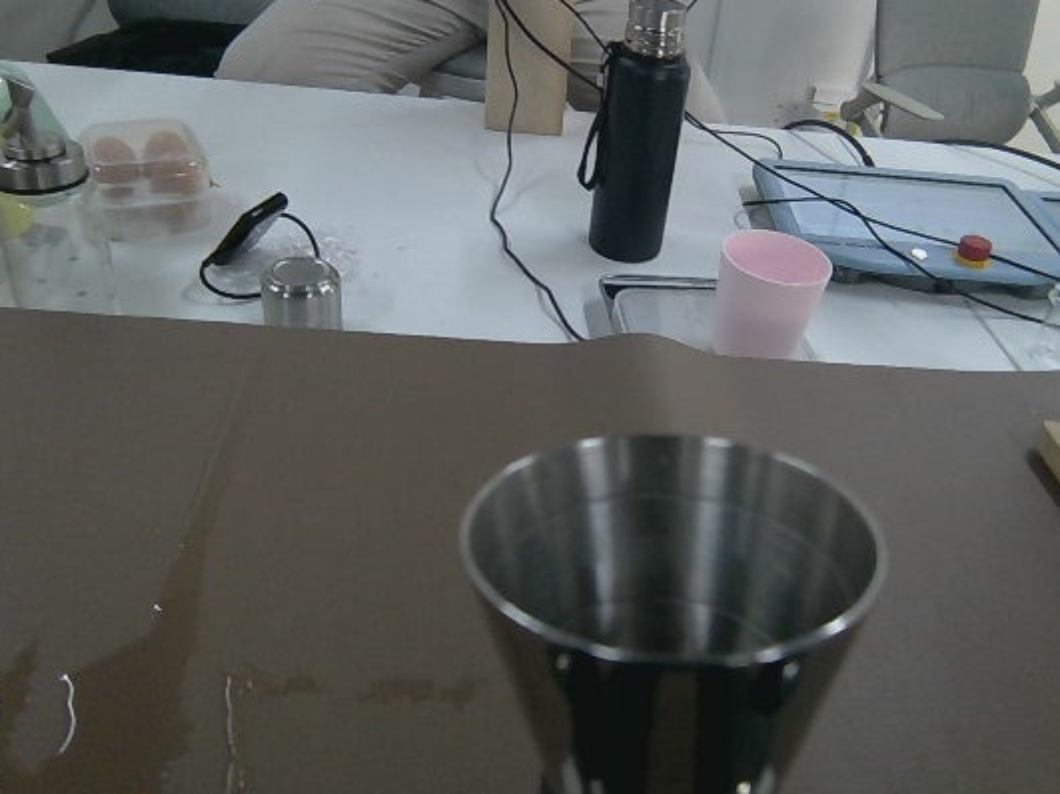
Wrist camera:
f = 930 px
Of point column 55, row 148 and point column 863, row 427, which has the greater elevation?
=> point column 55, row 148
